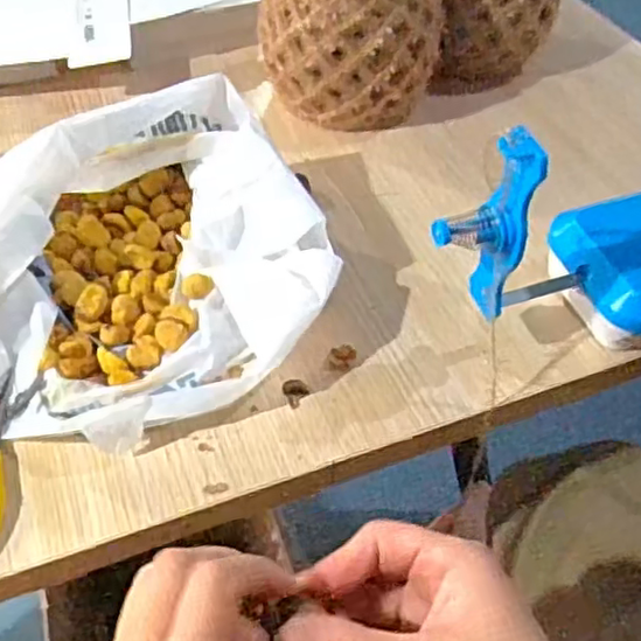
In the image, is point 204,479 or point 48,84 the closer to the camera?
point 204,479

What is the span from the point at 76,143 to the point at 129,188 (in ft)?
0.274

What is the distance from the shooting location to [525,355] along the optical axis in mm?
491

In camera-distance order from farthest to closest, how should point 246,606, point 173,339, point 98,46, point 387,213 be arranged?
point 98,46 → point 387,213 → point 173,339 → point 246,606

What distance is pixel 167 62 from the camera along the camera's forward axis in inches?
28.14

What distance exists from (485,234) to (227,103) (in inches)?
9.09

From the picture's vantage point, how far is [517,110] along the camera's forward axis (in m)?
0.676

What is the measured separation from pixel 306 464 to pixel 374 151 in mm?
307

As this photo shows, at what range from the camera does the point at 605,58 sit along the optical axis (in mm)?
738

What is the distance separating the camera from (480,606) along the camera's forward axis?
31.0 cm

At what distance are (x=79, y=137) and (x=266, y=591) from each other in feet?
1.018

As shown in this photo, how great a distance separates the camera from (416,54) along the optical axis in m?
0.602

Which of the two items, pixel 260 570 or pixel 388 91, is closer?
pixel 260 570

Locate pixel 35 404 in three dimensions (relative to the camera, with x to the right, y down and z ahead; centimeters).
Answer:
(-17.0, 5.0, 44.8)

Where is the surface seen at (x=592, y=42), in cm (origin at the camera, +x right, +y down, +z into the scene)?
(27.7, -28.3, 75.5)

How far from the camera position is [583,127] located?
25.97 inches

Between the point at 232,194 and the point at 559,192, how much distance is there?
0.917 ft

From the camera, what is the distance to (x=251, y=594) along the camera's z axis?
30.5 cm

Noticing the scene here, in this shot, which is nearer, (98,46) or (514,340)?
(514,340)

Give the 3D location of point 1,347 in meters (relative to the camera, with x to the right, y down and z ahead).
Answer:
(-0.198, 0.017, 0.464)

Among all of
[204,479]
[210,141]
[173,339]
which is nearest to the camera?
[204,479]

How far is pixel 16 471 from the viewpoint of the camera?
428 mm

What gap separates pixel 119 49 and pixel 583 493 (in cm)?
53.7
